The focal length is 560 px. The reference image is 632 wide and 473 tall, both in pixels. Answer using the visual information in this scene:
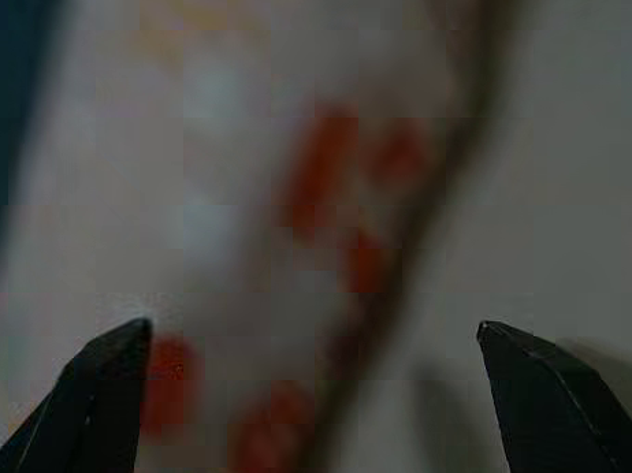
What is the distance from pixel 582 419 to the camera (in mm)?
78

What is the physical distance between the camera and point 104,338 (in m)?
0.10

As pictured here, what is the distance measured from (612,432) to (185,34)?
0.450 ft

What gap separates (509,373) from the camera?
10.1 cm

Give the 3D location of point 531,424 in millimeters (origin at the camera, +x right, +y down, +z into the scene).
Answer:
(36, 31, 94)

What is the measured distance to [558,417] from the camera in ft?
0.28

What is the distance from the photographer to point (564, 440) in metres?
0.08

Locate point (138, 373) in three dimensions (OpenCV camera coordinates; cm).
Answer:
(-3.3, 2.5, 10.0)

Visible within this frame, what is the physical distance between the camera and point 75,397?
0.253 ft

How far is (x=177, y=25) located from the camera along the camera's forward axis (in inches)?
6.18

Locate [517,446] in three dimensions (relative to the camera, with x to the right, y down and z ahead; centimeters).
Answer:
(3.6, 3.7, 10.0)

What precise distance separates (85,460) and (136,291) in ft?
0.24

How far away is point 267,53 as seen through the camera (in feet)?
0.51

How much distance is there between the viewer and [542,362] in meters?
0.09

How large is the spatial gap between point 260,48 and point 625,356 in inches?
4.59
